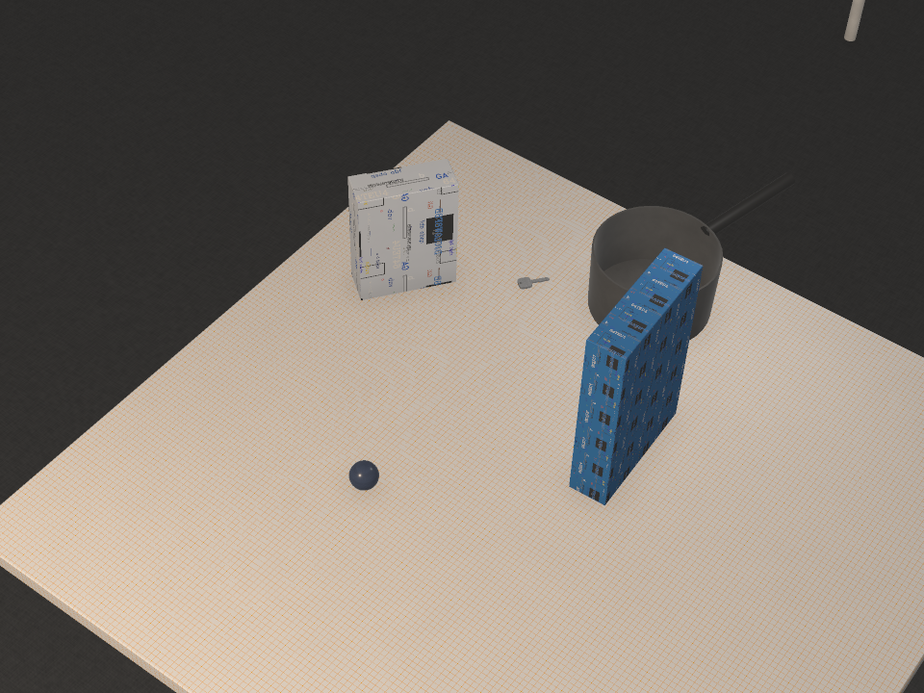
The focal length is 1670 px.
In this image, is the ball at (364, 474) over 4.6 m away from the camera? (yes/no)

No

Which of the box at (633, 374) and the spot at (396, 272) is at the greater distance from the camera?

The spot at (396, 272)

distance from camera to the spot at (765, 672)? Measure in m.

About 2.18 m

